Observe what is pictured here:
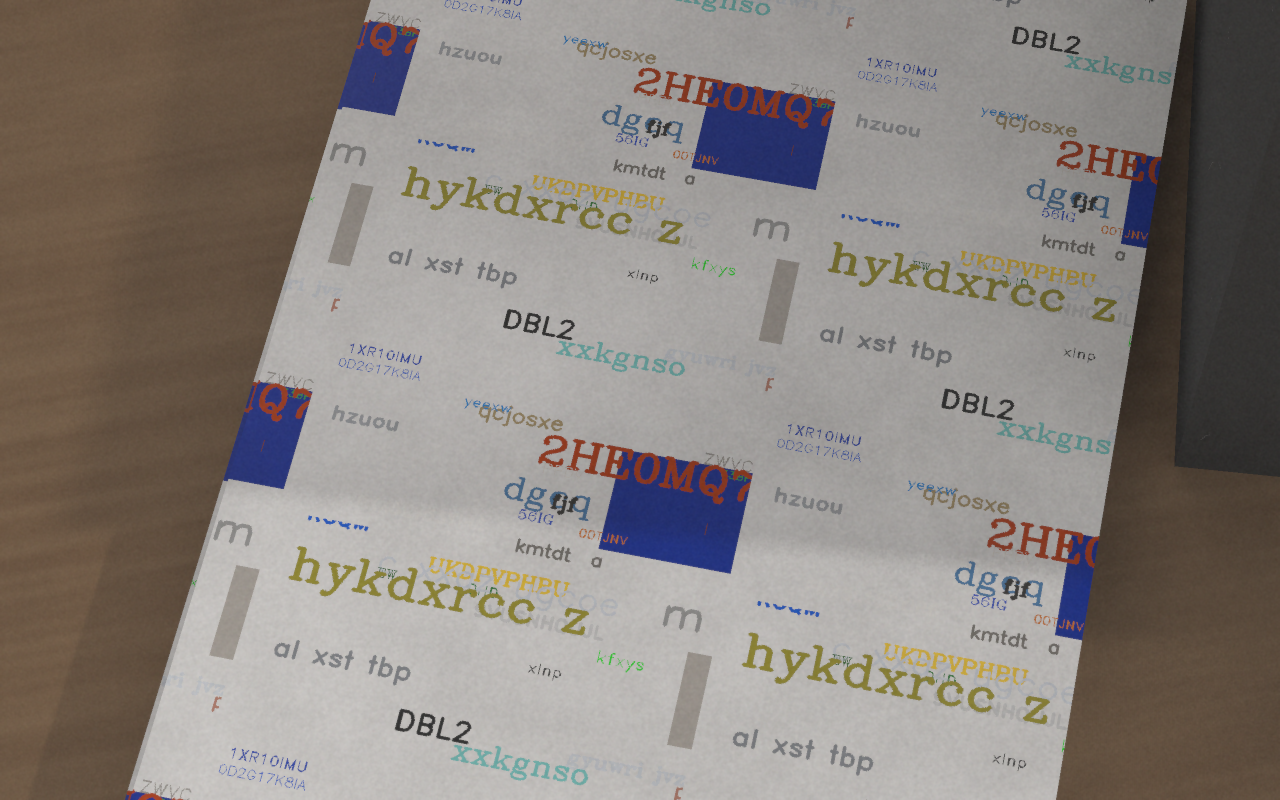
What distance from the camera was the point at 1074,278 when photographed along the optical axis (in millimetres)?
540

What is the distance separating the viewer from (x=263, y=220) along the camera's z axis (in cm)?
56.1

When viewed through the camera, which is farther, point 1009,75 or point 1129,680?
point 1009,75

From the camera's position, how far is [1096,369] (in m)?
0.531

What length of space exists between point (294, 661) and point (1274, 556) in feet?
0.515

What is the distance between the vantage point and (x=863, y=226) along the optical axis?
1.787 ft

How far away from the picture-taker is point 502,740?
19.74 inches

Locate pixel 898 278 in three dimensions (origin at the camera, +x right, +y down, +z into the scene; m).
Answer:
(0.042, -0.020, 0.540)

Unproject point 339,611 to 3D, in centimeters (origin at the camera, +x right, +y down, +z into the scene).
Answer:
(-4.7, 3.3, 51.2)

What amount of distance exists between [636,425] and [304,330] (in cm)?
5.7

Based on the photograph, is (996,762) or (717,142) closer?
(996,762)

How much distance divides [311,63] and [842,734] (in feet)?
0.523

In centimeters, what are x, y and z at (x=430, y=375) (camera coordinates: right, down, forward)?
(-3.4, -0.4, 53.2)

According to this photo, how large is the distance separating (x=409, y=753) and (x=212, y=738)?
3.0 cm

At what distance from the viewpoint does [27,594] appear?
528mm

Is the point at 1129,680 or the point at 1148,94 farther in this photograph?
the point at 1148,94

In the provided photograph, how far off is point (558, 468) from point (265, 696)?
0.059 meters

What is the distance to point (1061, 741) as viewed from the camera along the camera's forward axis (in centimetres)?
50.1

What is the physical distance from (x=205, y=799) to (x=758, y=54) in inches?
6.28

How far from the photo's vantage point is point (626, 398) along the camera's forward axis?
0.530 metres

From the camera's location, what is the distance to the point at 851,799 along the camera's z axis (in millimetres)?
496
